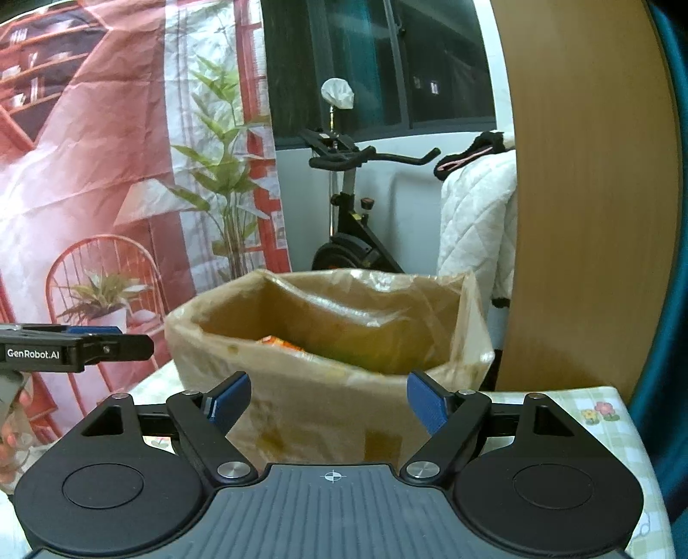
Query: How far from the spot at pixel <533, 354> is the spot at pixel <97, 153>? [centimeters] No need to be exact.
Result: 128 cm
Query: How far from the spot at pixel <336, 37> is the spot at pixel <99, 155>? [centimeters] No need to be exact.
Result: 171 cm
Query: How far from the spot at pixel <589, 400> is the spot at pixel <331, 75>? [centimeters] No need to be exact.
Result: 210 cm
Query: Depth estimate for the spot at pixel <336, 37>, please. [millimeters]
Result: 1573 mm
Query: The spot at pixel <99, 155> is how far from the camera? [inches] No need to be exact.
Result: 29 in
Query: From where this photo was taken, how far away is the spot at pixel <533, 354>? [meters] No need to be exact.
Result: 0.56 m
